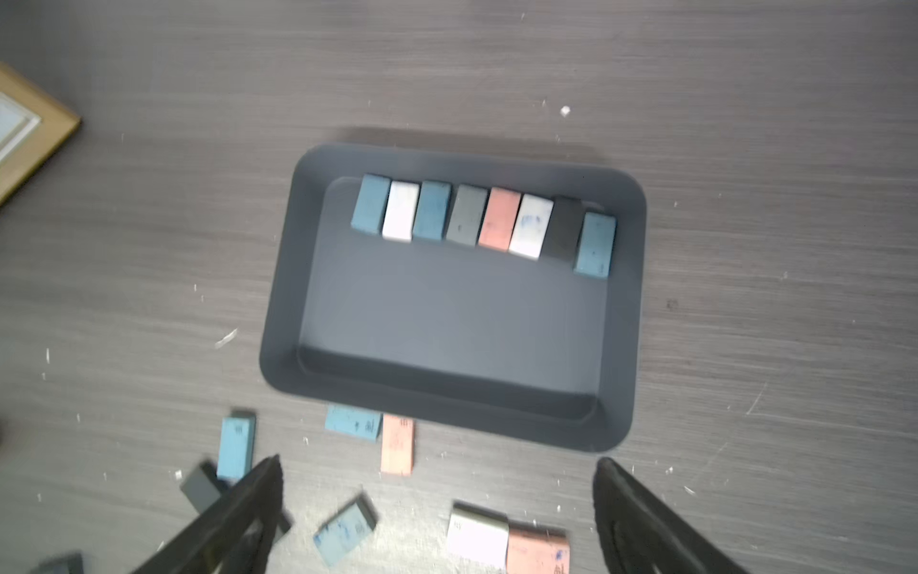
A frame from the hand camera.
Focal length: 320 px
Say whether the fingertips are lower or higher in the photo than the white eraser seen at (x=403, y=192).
Lower.
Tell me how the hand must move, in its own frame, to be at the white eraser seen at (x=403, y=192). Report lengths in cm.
Left 3.9 centimetres / up 3.3 centimetres / forward 22.1 centimetres.
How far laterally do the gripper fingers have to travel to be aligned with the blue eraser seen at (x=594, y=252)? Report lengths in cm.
Right 11.6 centimetres.
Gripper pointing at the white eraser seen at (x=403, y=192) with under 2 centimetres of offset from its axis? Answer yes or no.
No.
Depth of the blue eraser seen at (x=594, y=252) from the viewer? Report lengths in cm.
Around 25.4 centimetres.
